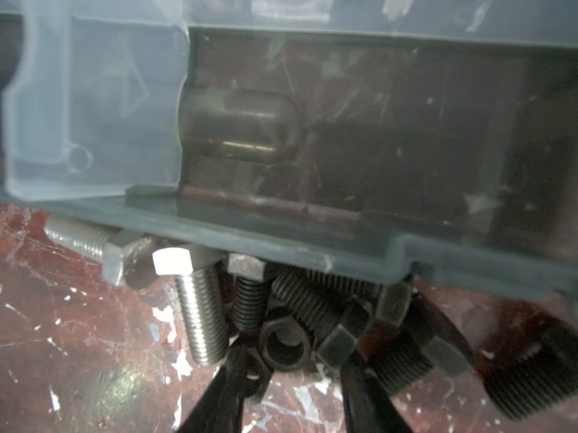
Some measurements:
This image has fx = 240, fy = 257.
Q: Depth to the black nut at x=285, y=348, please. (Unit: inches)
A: around 3.8 inches
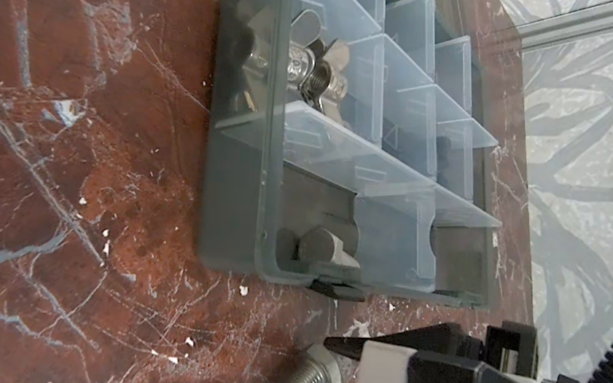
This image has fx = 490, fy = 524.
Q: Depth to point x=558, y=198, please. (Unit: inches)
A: around 32.3 inches
